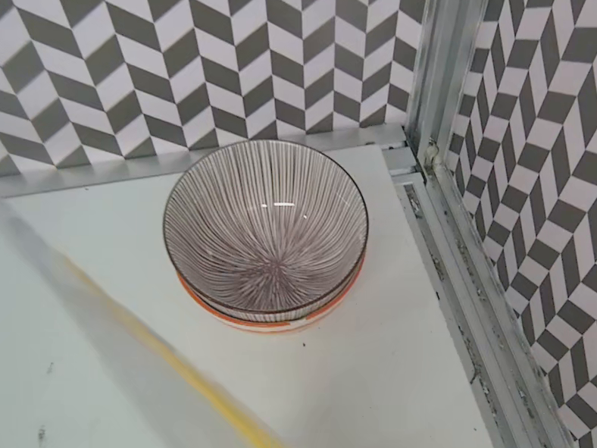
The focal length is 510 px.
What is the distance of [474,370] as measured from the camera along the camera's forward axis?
33.6 centimetres

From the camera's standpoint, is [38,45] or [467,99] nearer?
[38,45]

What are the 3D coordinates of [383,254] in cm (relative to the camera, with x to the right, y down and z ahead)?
(6.7, 2.3, 38.6)

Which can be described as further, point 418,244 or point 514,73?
point 418,244

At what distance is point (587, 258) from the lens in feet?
0.940

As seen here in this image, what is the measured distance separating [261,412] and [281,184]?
15.6 centimetres

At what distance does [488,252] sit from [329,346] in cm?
15.6

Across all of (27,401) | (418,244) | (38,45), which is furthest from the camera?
(418,244)

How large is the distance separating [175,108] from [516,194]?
0.852 feet

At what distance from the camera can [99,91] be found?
1.283 feet

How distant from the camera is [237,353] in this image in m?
0.335

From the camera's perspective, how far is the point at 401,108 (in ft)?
1.507

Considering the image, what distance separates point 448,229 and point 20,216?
32.9cm

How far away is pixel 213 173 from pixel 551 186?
224 mm

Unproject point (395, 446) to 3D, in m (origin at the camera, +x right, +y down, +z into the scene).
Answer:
(0.060, 0.128, 0.296)

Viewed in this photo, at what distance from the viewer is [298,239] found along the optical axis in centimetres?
36.9

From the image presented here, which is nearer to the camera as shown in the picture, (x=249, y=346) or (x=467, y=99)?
(x=249, y=346)

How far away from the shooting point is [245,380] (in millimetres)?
322

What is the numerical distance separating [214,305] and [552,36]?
24.3 centimetres

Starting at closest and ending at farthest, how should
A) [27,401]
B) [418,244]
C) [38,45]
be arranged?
[27,401] < [38,45] < [418,244]

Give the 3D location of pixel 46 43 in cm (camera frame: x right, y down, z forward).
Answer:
(-15.8, -10.4, 36.1)

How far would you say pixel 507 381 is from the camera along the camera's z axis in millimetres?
335

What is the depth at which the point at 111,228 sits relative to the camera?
1.308ft
